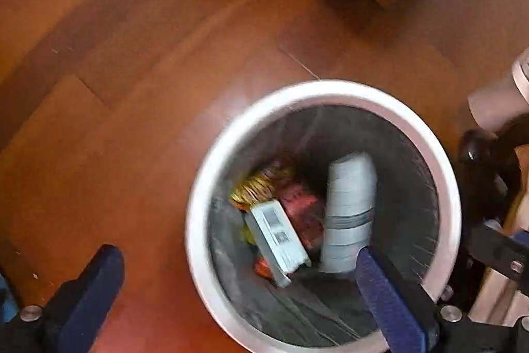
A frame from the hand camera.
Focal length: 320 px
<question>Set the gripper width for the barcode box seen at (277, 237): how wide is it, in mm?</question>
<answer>Approximately 53mm</answer>
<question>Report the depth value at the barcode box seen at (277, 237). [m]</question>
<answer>Approximately 0.383m</answer>
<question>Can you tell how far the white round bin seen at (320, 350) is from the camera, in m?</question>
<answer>Approximately 0.226m</answer>
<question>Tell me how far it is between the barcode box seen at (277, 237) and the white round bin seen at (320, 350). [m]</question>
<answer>Approximately 0.171m</answer>
